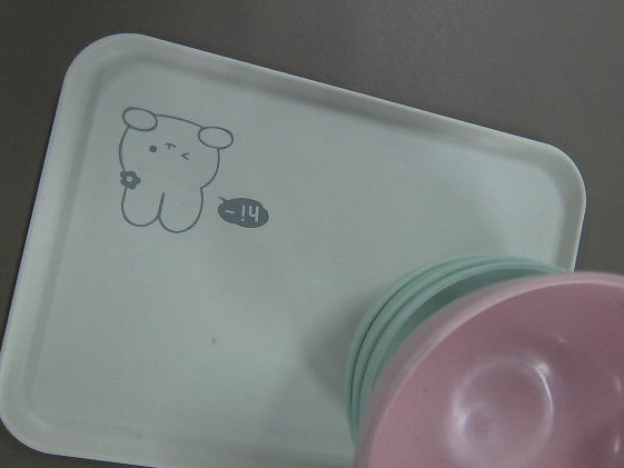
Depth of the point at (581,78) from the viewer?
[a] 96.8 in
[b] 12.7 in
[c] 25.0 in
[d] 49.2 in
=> b
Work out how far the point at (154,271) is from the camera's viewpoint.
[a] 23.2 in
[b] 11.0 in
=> b
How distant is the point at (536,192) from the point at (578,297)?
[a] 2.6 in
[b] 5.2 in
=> b
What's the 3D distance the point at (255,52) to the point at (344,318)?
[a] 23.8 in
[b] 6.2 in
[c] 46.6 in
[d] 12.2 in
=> b
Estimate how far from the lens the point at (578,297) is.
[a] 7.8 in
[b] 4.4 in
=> a
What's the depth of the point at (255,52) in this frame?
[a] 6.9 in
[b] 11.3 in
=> b
